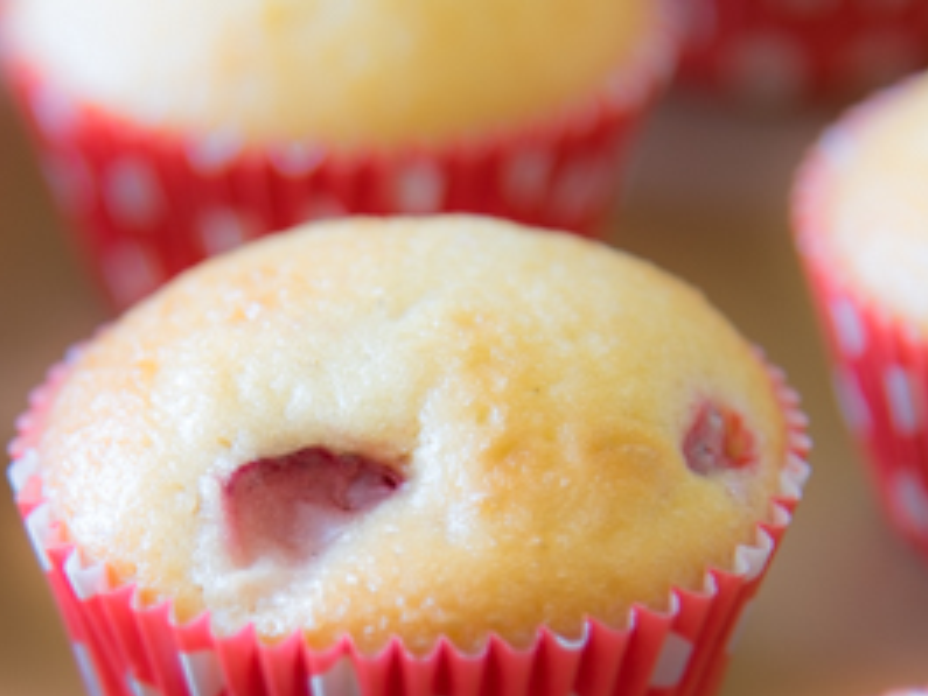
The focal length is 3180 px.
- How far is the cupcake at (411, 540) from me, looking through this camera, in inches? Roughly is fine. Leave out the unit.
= 11
